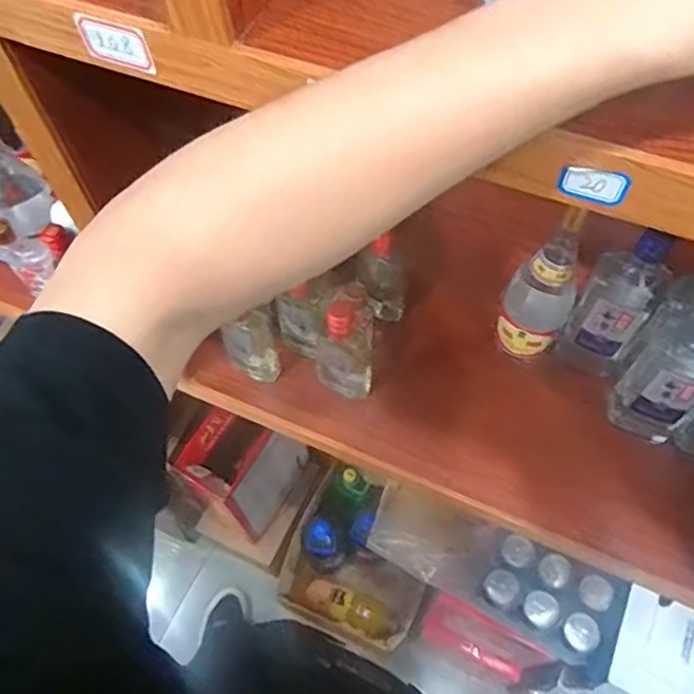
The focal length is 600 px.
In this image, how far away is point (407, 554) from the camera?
1047mm

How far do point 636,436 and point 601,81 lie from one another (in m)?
0.59

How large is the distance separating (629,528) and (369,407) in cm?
33.3

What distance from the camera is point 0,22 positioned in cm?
34.0

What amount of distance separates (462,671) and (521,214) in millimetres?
1181

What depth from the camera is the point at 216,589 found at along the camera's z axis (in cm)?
158.3

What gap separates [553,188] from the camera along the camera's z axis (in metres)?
0.27

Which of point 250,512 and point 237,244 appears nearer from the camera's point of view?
point 237,244

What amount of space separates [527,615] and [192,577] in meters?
0.97

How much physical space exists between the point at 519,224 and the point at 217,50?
20.66 inches

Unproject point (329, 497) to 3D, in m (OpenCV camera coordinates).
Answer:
(-0.042, 0.358, 1.433)

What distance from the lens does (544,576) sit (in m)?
0.98

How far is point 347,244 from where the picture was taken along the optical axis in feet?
0.86

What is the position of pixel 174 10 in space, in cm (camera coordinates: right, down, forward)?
(-8.0, -15.7, 28.0)

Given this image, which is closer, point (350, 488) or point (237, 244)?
point (237, 244)

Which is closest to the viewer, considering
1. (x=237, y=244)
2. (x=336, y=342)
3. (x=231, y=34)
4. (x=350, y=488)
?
(x=237, y=244)

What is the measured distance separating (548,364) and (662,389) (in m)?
0.16

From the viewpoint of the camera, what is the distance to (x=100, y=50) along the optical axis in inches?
12.71

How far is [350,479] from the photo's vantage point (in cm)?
141.9

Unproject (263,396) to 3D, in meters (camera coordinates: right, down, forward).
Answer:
(-0.105, 0.061, 0.750)

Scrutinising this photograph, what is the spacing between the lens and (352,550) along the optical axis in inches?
58.99

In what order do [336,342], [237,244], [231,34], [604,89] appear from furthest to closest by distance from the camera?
[336,342], [231,34], [237,244], [604,89]

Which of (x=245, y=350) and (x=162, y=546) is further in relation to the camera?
(x=162, y=546)
